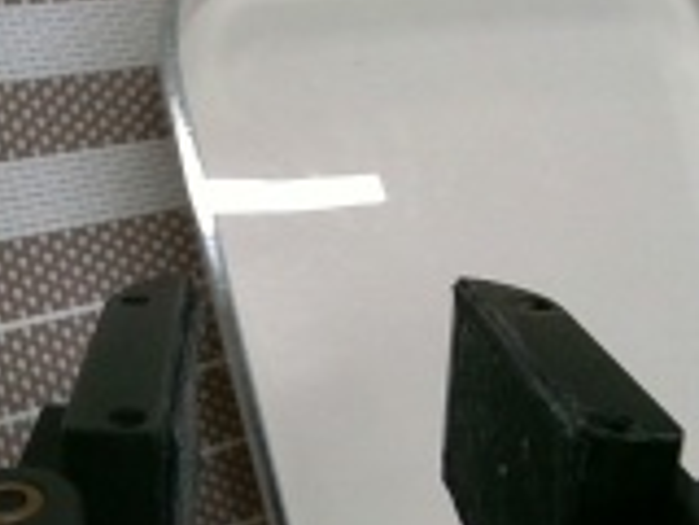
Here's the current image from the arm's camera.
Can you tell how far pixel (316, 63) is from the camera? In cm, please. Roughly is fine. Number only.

16

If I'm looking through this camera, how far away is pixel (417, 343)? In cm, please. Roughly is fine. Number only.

16

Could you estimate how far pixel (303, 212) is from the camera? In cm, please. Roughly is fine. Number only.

15

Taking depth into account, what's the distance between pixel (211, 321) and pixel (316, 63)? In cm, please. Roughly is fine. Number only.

5

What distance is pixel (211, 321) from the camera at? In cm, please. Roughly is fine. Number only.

15

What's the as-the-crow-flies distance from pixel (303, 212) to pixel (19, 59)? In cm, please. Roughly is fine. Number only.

5

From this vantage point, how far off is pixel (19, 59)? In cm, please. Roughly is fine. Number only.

14

